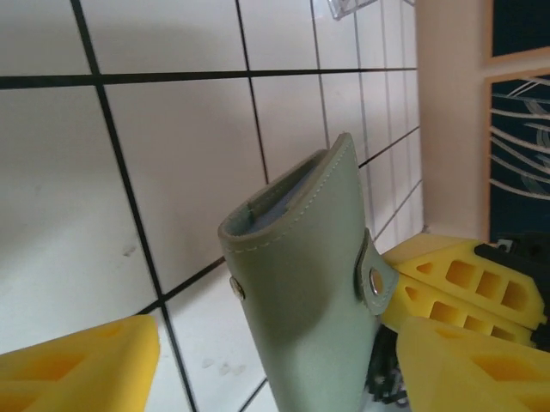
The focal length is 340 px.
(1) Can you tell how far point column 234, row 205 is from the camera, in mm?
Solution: about 202 millimeters
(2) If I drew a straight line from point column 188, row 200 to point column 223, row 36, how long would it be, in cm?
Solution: about 9.6 centimeters
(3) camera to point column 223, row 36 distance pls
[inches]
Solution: about 7.5 inches
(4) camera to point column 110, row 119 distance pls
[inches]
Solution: about 5.4 inches
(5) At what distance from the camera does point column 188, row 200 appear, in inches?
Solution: about 6.8 inches
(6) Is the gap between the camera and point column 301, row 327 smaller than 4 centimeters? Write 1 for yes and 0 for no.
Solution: 0
